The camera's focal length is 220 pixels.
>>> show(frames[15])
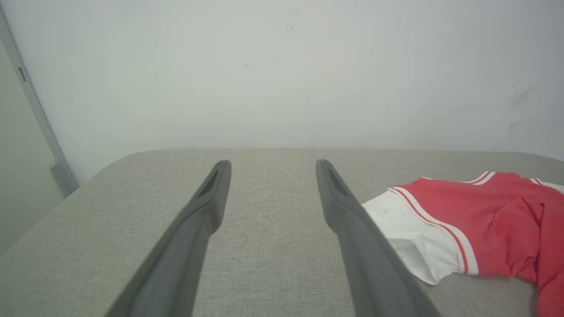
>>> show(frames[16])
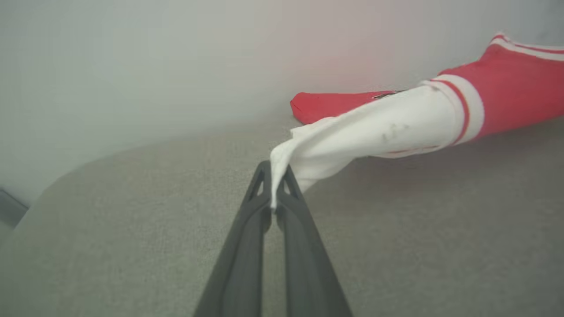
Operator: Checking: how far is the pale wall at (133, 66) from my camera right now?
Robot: Roughly 39.3 centimeters from the viewpoint.
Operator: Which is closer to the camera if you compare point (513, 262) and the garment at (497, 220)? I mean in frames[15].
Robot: Closer: point (513, 262)
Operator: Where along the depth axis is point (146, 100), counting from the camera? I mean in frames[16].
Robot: Estimated at 43.9 centimeters.
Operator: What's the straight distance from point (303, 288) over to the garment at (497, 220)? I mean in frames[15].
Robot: Roughly 24.7 centimeters in a straight line.
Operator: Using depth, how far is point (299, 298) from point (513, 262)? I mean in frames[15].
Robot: Around 22.8 centimeters, point to point.
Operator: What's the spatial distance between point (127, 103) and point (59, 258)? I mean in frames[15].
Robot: Roughly 47.6 centimeters in a straight line.
